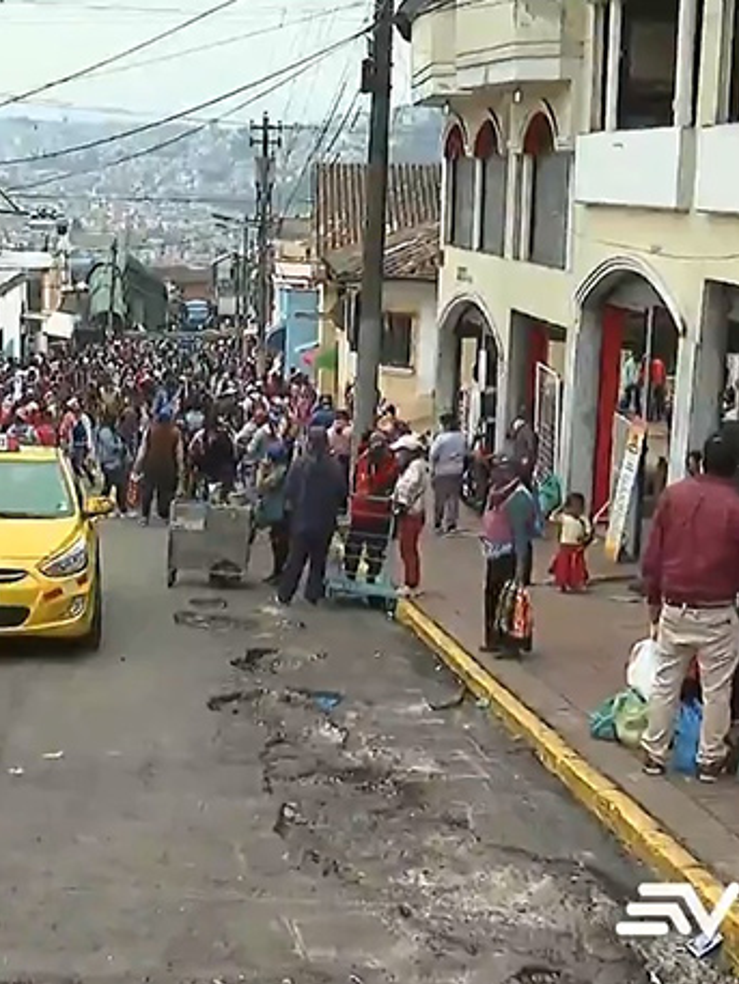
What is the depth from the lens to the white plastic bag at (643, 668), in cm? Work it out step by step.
Edge pixels: (651, 637), (638, 694)
Physical span across the view: about 33.9 cm
Span in the image = sqrt((651 - 638)^2 + (694 - 637)^2) = 58 px
Focal length: about 1760 px
Depth = focal length * physical span / span in the image = 1760 * 33.9 / 58 = 1028.7 cm
